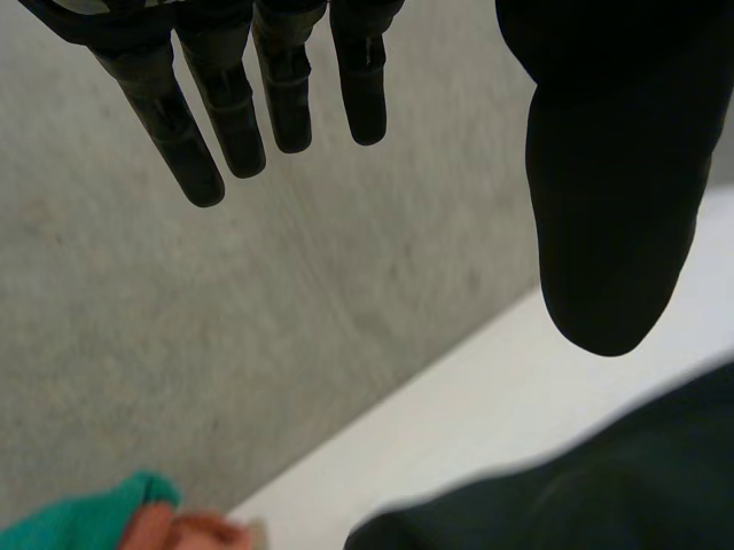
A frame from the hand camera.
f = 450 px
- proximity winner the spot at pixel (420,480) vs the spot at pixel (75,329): spot at pixel (420,480)
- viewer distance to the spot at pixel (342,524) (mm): 414
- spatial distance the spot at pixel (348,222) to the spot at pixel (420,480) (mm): 349
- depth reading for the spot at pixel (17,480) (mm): 471
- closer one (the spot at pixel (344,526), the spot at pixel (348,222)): spot at pixel (344,526)
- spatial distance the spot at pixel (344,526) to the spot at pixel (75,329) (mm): 360
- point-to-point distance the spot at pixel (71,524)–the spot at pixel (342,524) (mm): 219
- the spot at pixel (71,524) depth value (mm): 298
